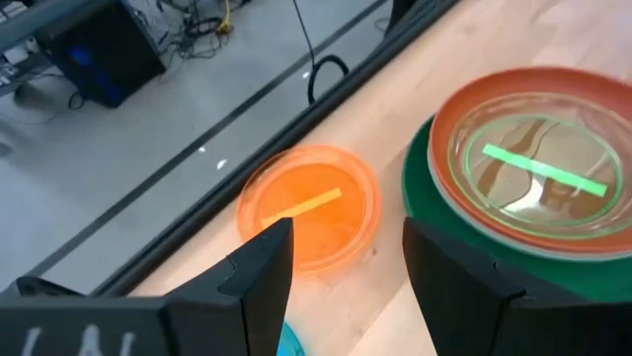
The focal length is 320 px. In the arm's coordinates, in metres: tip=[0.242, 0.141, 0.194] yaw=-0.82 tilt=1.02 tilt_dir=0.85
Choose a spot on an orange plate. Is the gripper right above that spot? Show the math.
Orange plate: at (311, 208)
Where the gripper would land: (367, 350)
Error right in the picture ≈ -0.048 m
Error up in the picture ≈ 0.141 m
Picture right, in the arm's axes = (cos(yaw), sin(yaw)) = (cos(-0.82), sin(-0.82)) = (0.682, -0.731)
Picture up, in the arm's axes = (-sin(yaw), cos(yaw)) = (0.731, 0.682)
Move = error right × picture right + error up × picture up = -0.048 × (0.682, -0.731) + 0.141 × (0.731, 0.682) = (0.070, 0.131) m
New position = tip + move = (0.242, 0.141) + (0.070, 0.131) = (0.312, 0.272) m
Distance to move = √(0.070² + 0.131²) = 0.149 m
Lined up (within 0.02 m)? 0.149 ≥ 0.02, so no
